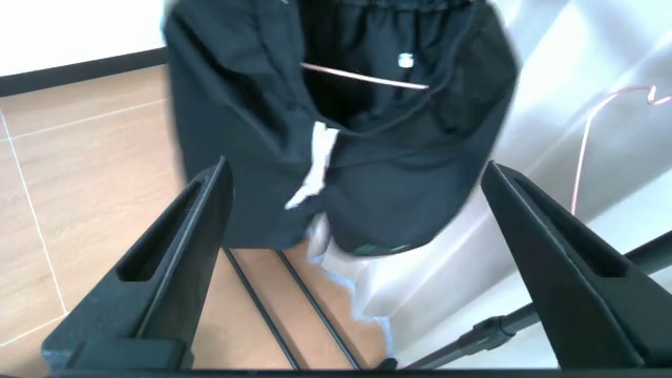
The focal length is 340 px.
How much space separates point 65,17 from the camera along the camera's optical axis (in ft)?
4.499

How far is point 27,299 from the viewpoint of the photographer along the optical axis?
102.9cm

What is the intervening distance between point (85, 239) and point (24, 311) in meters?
0.262

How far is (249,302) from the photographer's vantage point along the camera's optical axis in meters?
1.202

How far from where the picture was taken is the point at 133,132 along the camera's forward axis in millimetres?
1528

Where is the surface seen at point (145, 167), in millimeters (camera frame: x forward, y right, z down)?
(1428, -787, -91)

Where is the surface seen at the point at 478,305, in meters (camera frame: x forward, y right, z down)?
(0.719, 0.315, 0.249)

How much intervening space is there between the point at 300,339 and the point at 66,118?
138.3 cm

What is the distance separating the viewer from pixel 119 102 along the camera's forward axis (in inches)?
63.56

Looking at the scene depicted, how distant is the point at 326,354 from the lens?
115.0 cm

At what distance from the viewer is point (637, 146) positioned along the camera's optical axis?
1.315 ft

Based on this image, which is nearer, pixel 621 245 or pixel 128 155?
pixel 621 245

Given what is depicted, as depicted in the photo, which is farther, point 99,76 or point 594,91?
point 99,76

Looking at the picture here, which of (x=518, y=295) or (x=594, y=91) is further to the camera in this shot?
(x=518, y=295)

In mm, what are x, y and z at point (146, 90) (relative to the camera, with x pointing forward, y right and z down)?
(1716, -942, -501)

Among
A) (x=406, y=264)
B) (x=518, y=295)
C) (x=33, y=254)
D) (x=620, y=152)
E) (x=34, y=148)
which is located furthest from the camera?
(x=34, y=148)

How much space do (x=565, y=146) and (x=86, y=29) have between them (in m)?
1.804

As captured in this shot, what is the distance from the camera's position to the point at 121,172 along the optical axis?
1382mm

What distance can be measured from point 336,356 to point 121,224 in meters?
0.917

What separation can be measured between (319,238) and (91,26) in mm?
1350

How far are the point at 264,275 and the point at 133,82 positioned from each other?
1246mm

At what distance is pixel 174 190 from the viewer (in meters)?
1.386

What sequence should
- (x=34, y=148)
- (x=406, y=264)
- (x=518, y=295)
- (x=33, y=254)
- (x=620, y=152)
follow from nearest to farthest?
1. (x=620, y=152)
2. (x=518, y=295)
3. (x=406, y=264)
4. (x=33, y=254)
5. (x=34, y=148)
